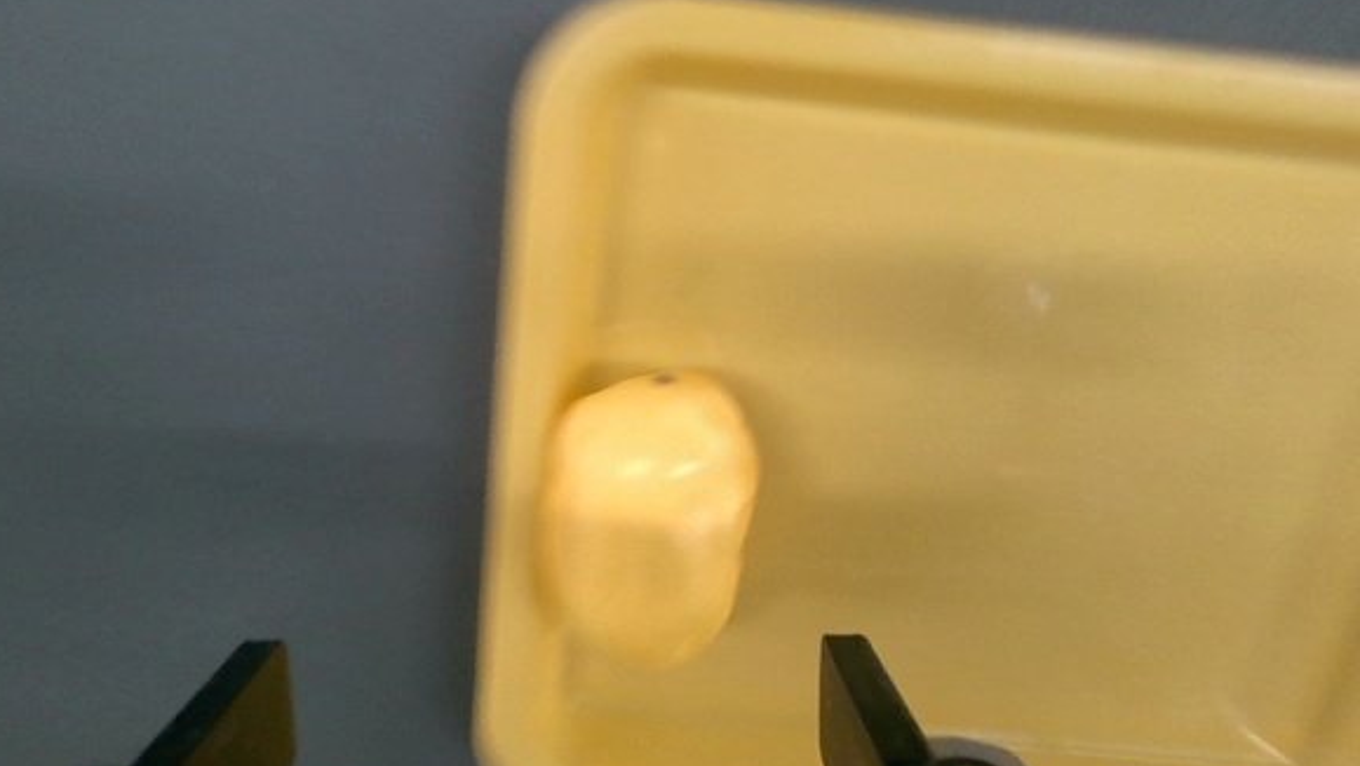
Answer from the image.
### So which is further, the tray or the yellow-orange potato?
tray

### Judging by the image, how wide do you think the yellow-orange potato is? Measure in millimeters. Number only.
60

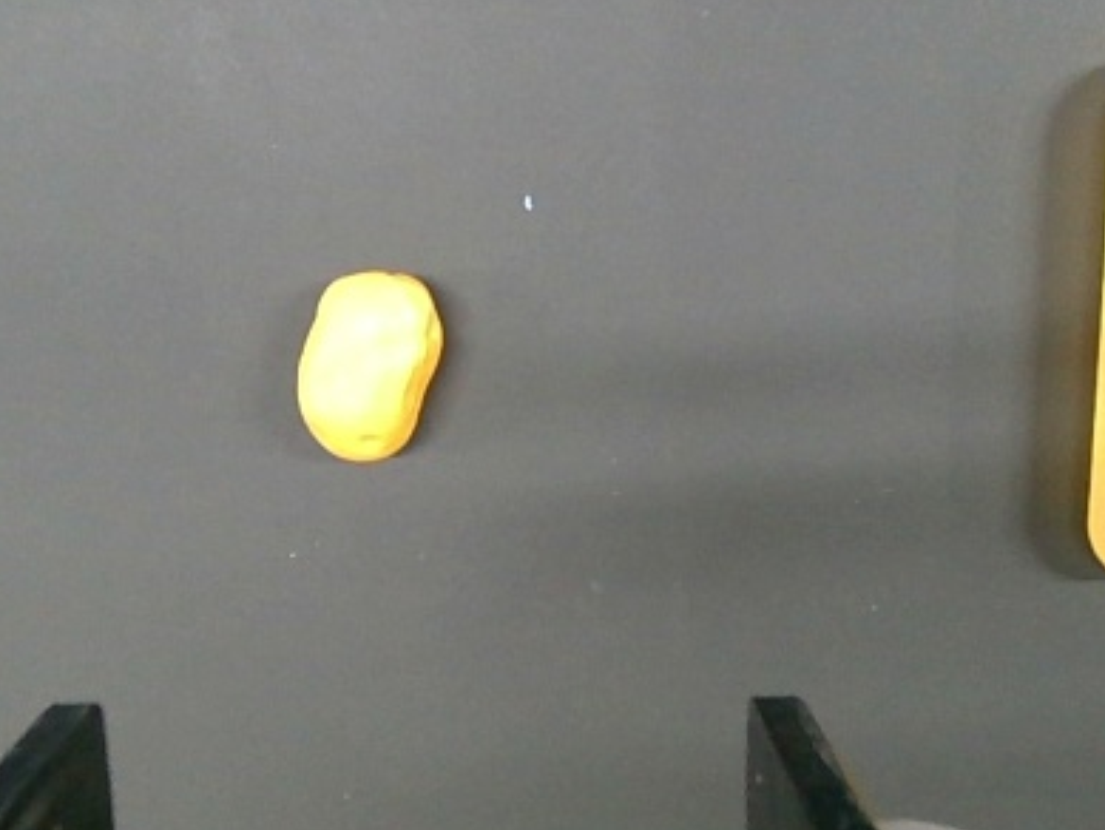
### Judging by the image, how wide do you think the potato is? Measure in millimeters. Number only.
62

